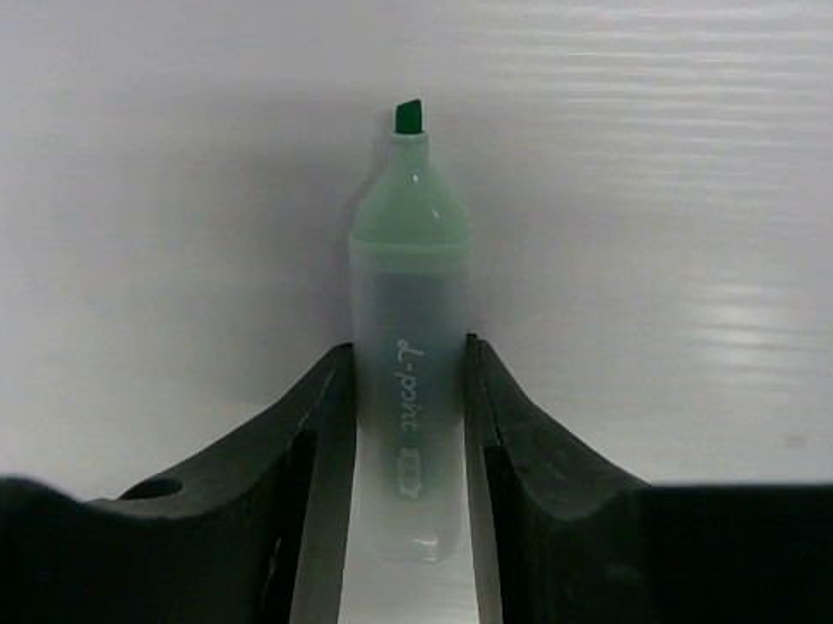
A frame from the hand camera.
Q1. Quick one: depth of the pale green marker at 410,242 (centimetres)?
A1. about 13.1 centimetres

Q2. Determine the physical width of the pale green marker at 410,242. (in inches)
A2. about 0.9 inches

